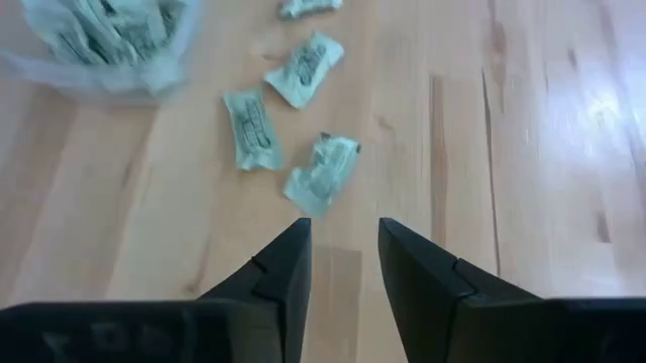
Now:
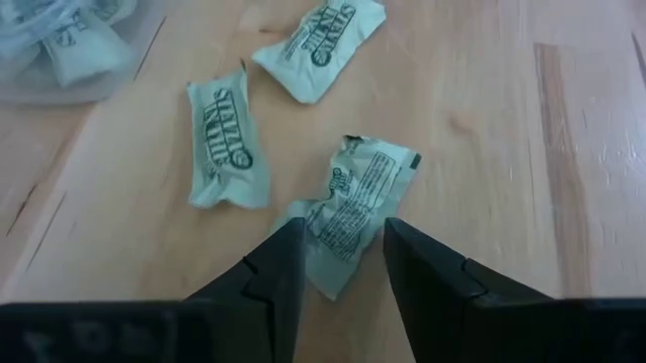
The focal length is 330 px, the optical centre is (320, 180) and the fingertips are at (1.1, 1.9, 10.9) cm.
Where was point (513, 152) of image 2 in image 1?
[413, 142]
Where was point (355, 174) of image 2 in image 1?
[327, 154]
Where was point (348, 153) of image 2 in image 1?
[323, 143]
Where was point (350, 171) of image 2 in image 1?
[324, 153]
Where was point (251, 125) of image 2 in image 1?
[267, 122]
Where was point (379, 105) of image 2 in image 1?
[339, 110]
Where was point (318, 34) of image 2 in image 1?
[304, 65]
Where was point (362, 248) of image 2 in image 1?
[331, 194]
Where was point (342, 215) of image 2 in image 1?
[321, 176]
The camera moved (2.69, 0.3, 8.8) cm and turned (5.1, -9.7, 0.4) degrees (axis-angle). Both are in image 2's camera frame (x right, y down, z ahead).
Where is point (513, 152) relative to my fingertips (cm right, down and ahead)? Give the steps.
In image 1: (413, 142)
Lens distortion: small
Corrected for the turn = (413, 142) rotated by (-5.1, 9.7, -0.4) degrees = (476, 169)
Shift in x = 476 − 513 = -37 px
Pixels from centre = 476 − 320 = 156 px
Depth = (focal length × move right − pixels from centre × move ahead) / shift = (330 × 2.69 − 156 × 8.8) / (-37) = (887.7 − 1372.8) / (-37) = -485.1 / (-37) = 13.1 cm
Right of the camera = (x − centre x) × depth / focal length = (513 − 320) × 13.1 / 330 = 7.7 cm
Down from the camera = (y − centre y) × depth / focal length = (152 − 180) × 13.1 / 330 = -1.1 cm
Offset = (right, down, depth) − fingertips = (7.7, -1.1, 13.1) − (1.1, 1.9, 10.9) = (6.6, -3.0, 2.2) cm
Between the fingers? no
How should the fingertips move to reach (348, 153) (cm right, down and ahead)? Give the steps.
In image 1: (323, 143)
Lens distortion: small
Corrected for the turn = (323, 143) rotated by (-5.1, 9.7, -0.4) degrees = (379, 172)
Shift in x = 379 − 348 = 31 px
Pixels from centre = 379 − 320 = 59 px
Depth = (focal length × move right − pixels from centre × move ahead) / shift = (330 × 2.69 − 59 × 8.8) / 31 = (887.7 − 519.2) / 31 = 368.5 / 31 = 11.9 cm
Right of the camera = (x − centre x) × depth / focal length = (348 − 320) × 11.9 / 330 = 1.0 cm
Down from the camera = (y − centre y) × depth / focal length = (153 − 180) × 11.9 / 330 = -1.0 cm
Offset = (right, down, depth) − fingertips = (1.0, -1.0, 11.9) − (1.1, 1.9, 10.9) = (-0.1, -2.9, 1.0) cm
Between the fingers? no
